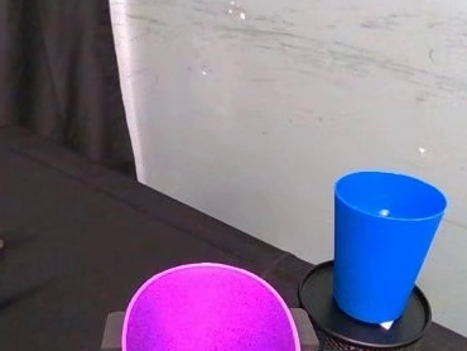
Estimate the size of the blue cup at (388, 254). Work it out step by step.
Actual size ≈ 9.3 cm
Endpoints: (388, 320), (390, 173)
Size in the image = √((390 − 388)² + (320 − 173)²) = 147 px
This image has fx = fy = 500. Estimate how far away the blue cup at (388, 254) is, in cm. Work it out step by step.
Depth = focal length × actual size / size in the image = 500 × 9.3 / 147 = 31.6 cm
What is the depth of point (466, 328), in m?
0.704
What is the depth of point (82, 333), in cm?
43.8
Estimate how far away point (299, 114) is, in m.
0.791
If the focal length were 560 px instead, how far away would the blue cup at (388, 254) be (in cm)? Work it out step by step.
Depth = focal length × actual size / size in the image = 560 × 9.3 / 147 = 35.4 cm
